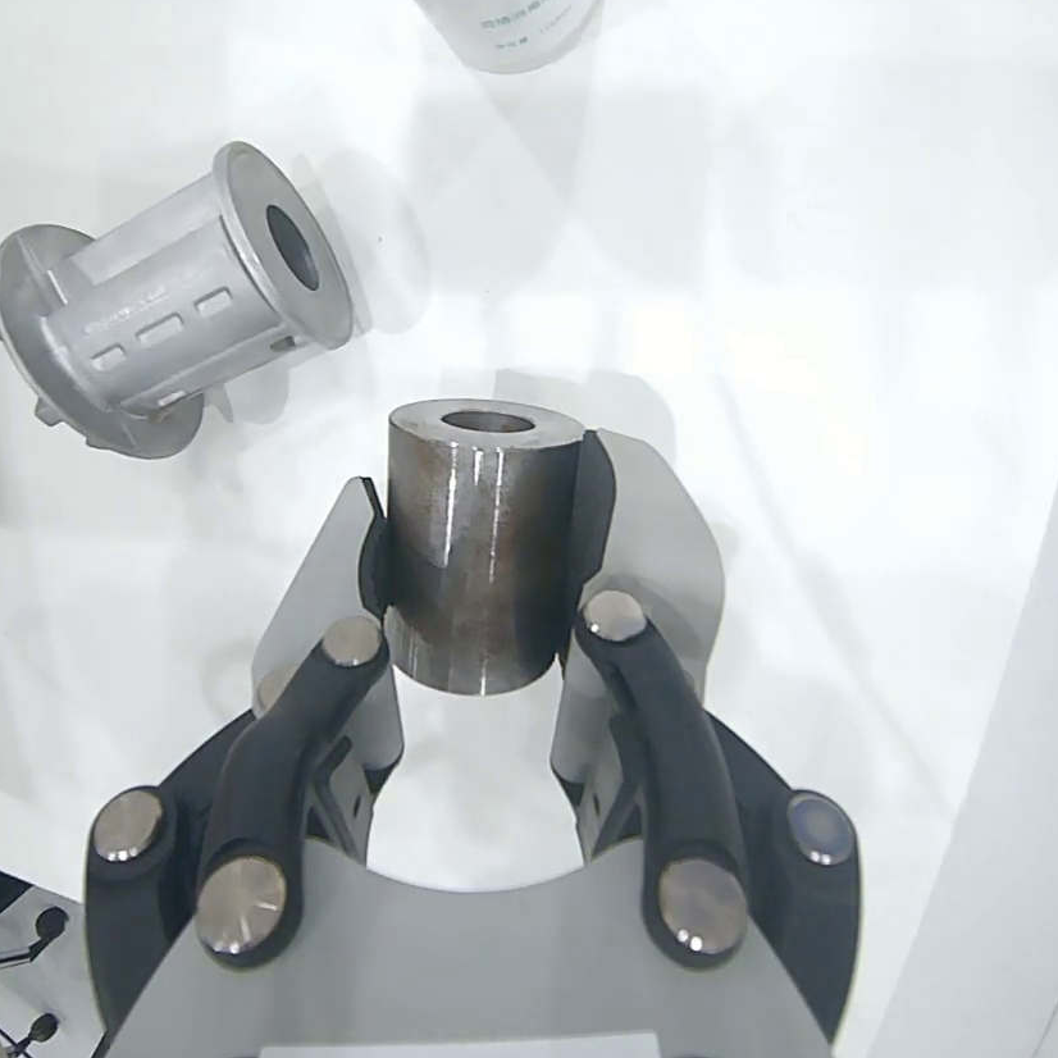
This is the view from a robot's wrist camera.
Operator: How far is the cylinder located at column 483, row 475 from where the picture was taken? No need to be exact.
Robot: About 11 centimeters.
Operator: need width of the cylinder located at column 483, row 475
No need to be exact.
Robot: About 3 centimeters.
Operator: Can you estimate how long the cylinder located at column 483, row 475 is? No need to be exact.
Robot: About 6 centimeters.
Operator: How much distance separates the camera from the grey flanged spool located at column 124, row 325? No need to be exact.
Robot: About 13 centimeters.
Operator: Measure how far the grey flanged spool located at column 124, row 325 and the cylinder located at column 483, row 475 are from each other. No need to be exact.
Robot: About 8 centimeters.
